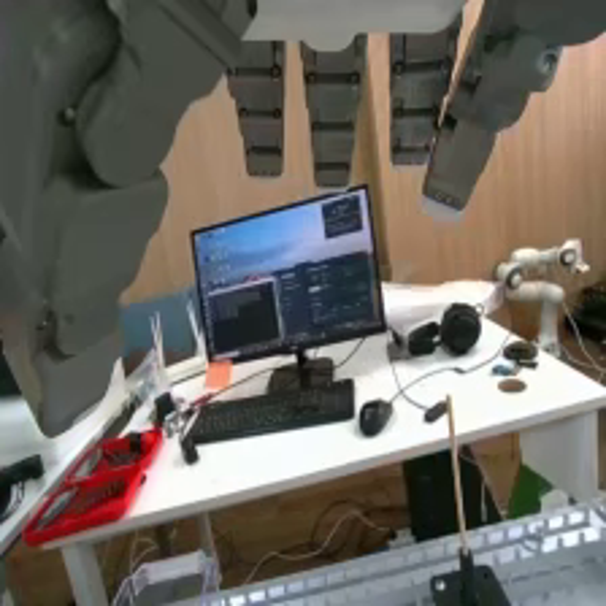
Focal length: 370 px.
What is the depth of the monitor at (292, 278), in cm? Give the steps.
Real span ≈ 53.0 cm
Endpoints: (200, 297), (375, 262)
Span in pixels = √((375 − 200)² + (297 − 262)²) = 178 px
Distance from the camera = focal length × real span / span in pixels = 370 × 53.0 / 178 = 110.2 cm
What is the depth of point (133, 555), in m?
1.735
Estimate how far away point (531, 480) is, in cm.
119.1
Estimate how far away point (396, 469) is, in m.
1.949
